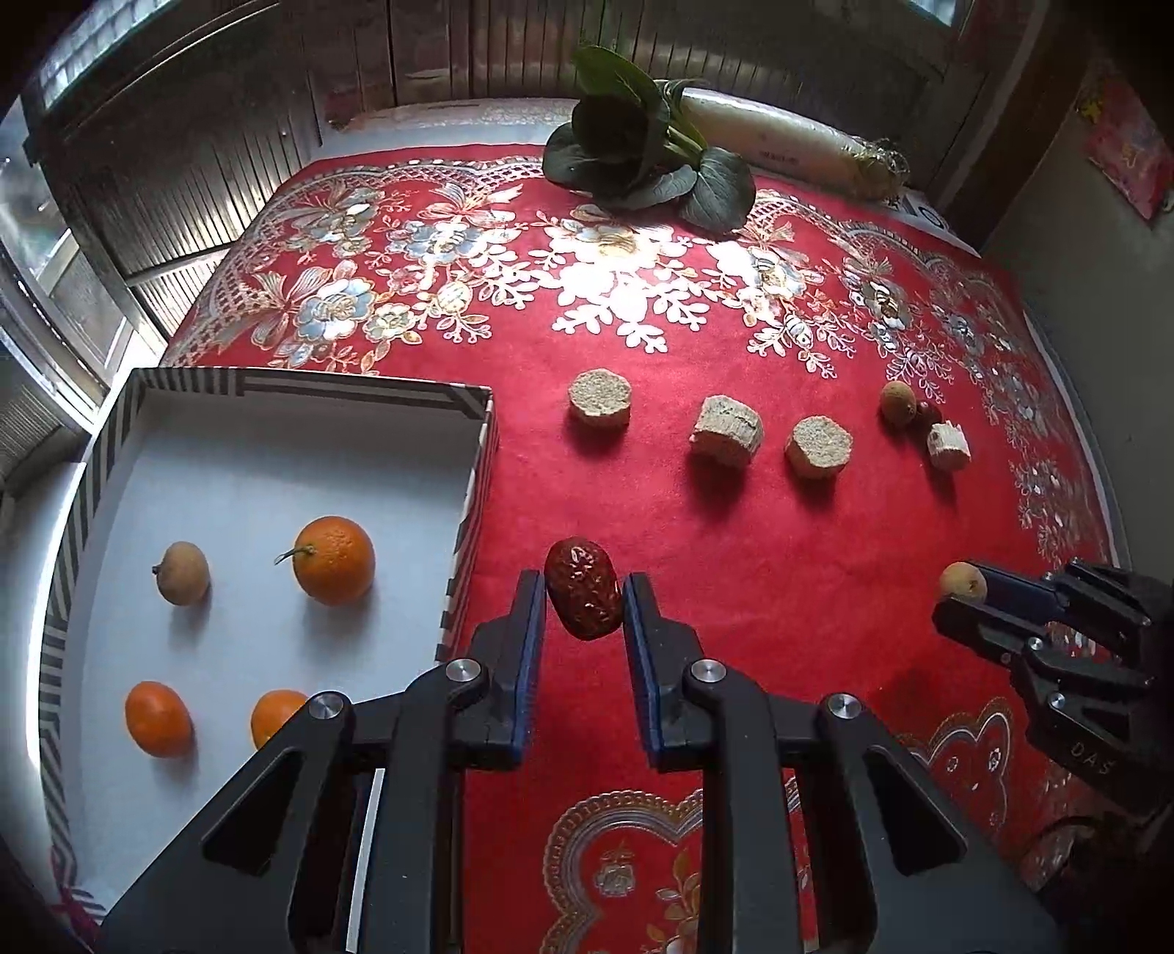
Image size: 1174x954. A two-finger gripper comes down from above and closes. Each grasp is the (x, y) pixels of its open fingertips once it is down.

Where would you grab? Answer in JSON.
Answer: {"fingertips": [[647, 454], [784, 433]]}

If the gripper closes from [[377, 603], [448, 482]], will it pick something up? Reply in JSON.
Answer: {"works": false, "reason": "slips"}

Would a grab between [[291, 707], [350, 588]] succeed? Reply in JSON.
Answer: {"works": false, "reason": "finger_hits_object"}

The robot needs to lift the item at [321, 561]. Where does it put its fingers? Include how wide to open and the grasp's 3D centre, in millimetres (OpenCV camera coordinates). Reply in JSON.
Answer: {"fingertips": [[311, 628], [379, 509]], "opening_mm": 55, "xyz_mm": [-90, 34, 153]}

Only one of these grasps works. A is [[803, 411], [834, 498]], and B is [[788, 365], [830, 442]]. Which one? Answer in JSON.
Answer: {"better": "A", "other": "finger_hits_object"}

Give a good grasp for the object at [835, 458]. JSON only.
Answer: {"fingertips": [[779, 413], [846, 494]]}

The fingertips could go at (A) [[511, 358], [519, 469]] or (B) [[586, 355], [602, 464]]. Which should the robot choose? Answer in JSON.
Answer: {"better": "B", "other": "misses"}

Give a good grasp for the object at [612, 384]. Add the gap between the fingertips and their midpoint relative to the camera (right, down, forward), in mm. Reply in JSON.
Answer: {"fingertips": [[544, 394], [653, 419]], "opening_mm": 50, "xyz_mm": [8, -33, 200]}

